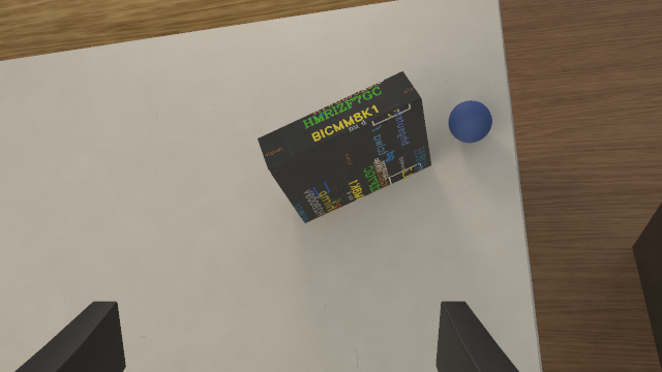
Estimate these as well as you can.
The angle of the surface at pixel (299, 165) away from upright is 0 degrees.
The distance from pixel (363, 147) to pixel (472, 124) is 0.115 metres.
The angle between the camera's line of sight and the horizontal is 55 degrees.
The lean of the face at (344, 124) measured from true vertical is 90 degrees.
